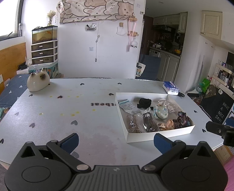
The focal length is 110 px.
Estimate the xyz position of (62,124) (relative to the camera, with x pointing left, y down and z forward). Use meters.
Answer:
(0.221, 0.110, 0.408)

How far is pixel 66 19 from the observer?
1132 mm

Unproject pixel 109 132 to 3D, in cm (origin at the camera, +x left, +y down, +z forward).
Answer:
(2.8, 13.4, 40.6)

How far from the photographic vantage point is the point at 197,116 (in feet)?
1.800

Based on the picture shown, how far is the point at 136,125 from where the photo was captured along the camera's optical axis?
44.8cm

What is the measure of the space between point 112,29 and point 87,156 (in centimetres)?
150.3

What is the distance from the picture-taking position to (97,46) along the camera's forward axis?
1.444 meters

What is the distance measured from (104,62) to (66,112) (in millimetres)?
1225

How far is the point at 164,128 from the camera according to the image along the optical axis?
398 millimetres

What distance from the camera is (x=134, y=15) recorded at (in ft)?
4.146

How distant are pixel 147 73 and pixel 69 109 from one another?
1.562 meters

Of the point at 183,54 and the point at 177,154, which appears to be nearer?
the point at 177,154

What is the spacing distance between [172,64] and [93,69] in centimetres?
180.0

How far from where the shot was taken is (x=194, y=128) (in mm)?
454

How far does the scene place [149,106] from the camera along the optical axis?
0.556 metres

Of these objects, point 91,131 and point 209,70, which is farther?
point 209,70

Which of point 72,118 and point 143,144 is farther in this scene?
point 72,118
